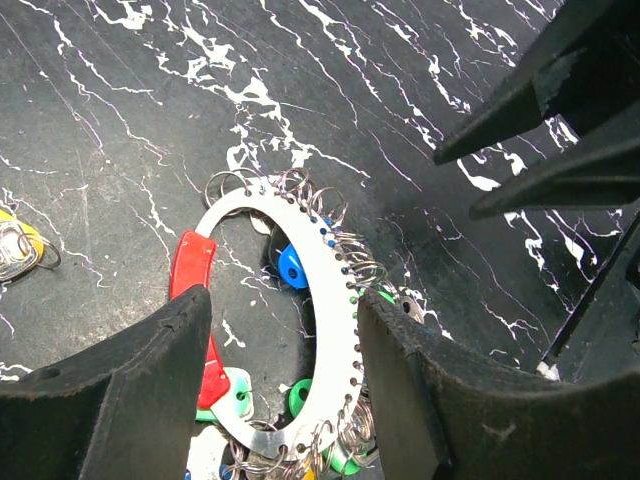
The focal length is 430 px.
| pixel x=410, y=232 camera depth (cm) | 27.3 |
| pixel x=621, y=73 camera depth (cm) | 20.7 |
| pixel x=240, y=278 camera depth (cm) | 21.5 |
